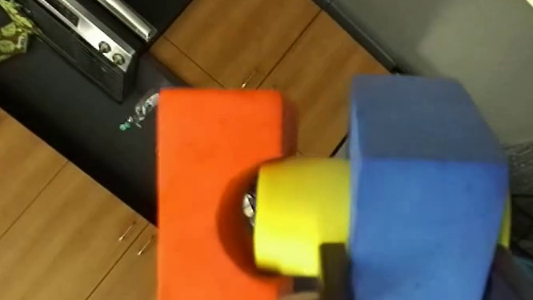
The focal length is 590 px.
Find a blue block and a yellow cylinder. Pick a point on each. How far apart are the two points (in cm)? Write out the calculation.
Blue block: at (428, 229), depth ≈ 14.8 cm
Yellow cylinder: at (302, 214), depth ≈ 16.5 cm
Gap in the image plane ≈ 3.2 cm
Depth gap = 16.5 − 14.8 = 1.7 cm
Total distance = √(gap in the image plane² + depth gap²) = √(3.2² + 1.7²) = 3.6 cm
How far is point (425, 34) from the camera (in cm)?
242.6
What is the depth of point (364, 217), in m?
0.146
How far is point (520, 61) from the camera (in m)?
2.161
